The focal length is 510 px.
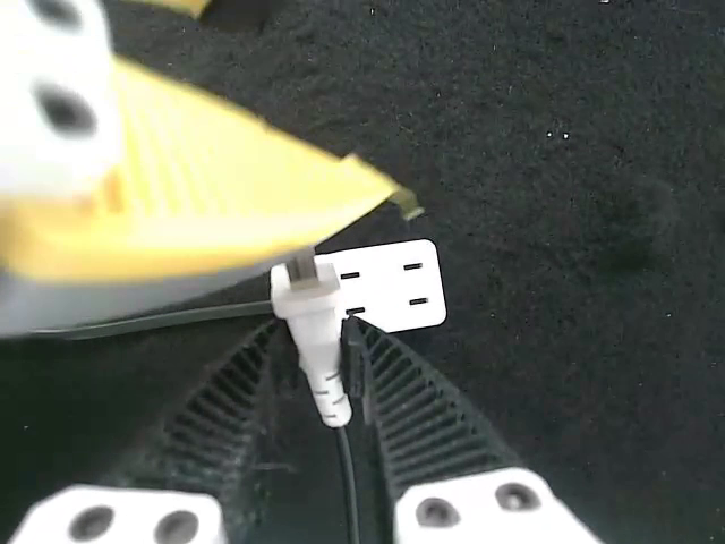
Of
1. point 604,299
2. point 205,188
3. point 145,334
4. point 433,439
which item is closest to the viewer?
point 205,188

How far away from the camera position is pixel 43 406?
174mm

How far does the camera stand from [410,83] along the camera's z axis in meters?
0.202

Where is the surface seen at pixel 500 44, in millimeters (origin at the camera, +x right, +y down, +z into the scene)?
(58, -89, 208)

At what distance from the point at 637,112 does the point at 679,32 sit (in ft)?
0.143

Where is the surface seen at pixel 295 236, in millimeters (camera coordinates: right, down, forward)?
(-8, -4, 71)

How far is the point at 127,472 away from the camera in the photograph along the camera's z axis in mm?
79

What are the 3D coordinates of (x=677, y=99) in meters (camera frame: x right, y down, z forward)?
(0.135, -0.070, 0.216)

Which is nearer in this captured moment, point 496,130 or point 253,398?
point 253,398

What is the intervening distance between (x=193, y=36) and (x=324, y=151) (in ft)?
0.211

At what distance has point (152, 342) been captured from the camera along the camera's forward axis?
18.0cm

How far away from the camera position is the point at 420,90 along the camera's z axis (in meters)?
0.202

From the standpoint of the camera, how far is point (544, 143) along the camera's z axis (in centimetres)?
20.6

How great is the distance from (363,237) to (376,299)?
3.0cm

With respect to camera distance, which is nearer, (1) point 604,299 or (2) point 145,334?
(2) point 145,334

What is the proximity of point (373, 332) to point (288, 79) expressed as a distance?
117mm

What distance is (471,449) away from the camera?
0.288 feet

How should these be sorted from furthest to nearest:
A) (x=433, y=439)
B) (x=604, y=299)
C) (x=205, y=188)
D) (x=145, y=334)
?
(x=604, y=299)
(x=145, y=334)
(x=433, y=439)
(x=205, y=188)

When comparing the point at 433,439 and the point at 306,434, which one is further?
the point at 306,434

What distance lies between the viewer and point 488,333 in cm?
19.5

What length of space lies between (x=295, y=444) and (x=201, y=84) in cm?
13.6

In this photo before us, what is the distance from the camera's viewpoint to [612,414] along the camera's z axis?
19.8cm

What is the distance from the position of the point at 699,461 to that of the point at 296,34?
0.746ft
